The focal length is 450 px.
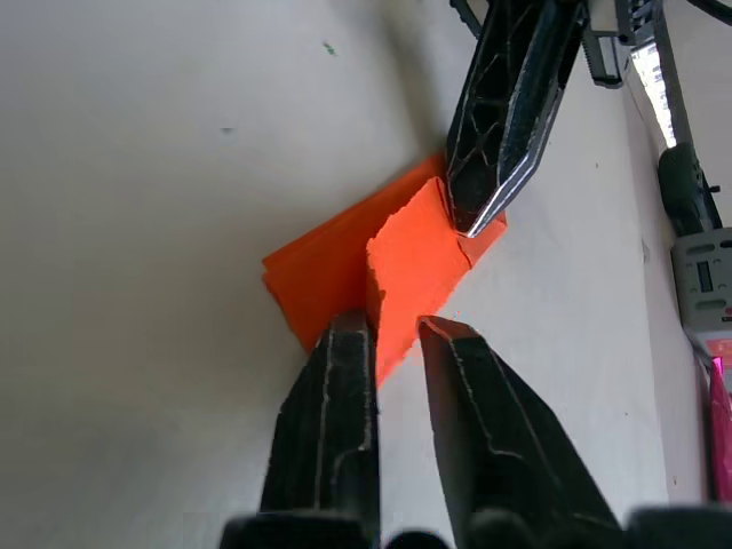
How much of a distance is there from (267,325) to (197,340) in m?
0.02

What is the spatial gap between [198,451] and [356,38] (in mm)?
128

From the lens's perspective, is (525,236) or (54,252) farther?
(525,236)

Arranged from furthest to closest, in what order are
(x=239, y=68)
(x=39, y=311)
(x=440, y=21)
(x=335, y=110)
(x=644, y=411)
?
(x=644, y=411), (x=440, y=21), (x=335, y=110), (x=239, y=68), (x=39, y=311)

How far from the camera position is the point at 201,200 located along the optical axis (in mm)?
93

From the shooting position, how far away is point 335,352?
0.08m

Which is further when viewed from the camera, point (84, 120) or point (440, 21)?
point (440, 21)

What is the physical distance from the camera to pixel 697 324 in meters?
0.39

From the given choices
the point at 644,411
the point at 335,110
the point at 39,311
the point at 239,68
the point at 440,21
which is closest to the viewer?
the point at 39,311

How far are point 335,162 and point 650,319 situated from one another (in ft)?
0.99

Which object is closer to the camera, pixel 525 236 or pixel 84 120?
pixel 84 120

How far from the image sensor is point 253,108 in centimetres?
10.8

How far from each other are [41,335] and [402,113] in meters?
0.12

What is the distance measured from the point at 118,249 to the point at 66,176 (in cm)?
1.5

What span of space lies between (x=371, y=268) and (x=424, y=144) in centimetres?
6.3

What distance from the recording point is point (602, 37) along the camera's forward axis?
13.6 cm

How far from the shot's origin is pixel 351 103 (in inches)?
5.33

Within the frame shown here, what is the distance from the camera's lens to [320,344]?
0.277 feet

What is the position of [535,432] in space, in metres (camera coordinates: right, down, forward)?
(0.024, 0.023, 0.063)

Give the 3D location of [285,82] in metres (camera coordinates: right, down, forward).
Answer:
(-0.021, -0.050, 0.118)

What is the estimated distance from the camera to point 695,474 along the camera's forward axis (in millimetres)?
332

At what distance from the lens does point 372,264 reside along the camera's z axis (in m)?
0.12

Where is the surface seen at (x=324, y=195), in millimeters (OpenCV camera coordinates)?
(-11, -20, 118)
